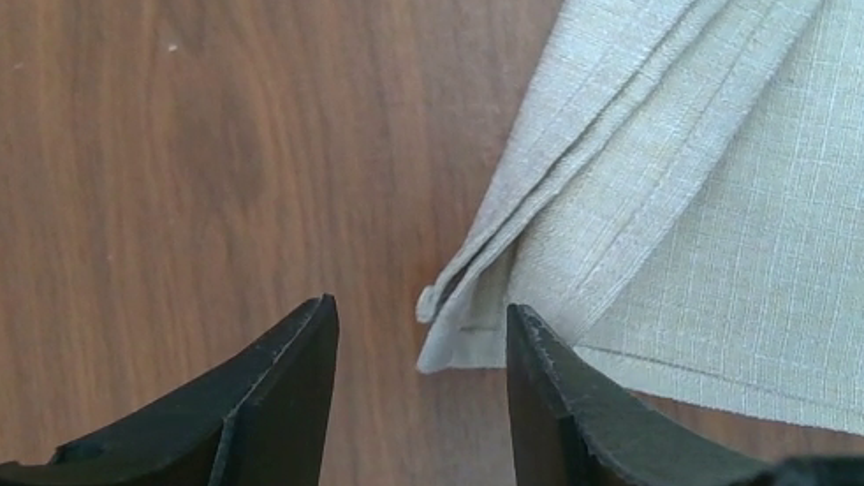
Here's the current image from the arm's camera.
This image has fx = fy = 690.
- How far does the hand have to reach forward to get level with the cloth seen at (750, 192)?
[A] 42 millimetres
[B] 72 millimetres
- A
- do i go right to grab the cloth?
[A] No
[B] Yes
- B
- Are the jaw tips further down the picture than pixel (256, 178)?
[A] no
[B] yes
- B
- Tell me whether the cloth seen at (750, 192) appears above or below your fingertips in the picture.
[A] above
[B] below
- A
